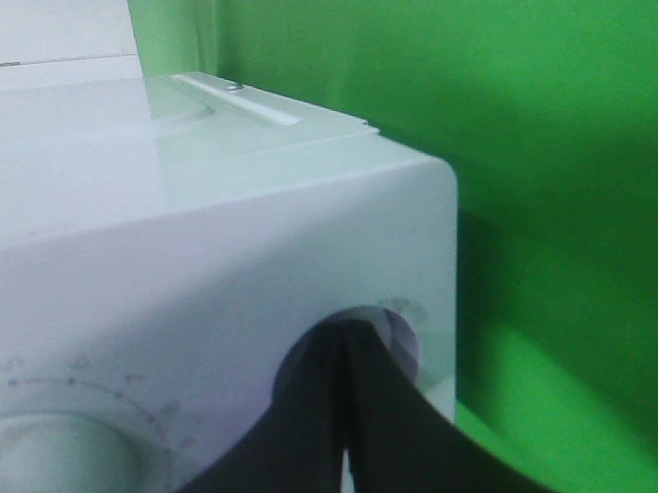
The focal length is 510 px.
the spot at (412, 25) distance to camera (cm): 13.0
the spot at (579, 130) distance to camera (cm): 9.2
the spot at (567, 41) distance to camera (cm): 9.1
the spot at (555, 243) distance to camera (cm): 10.2
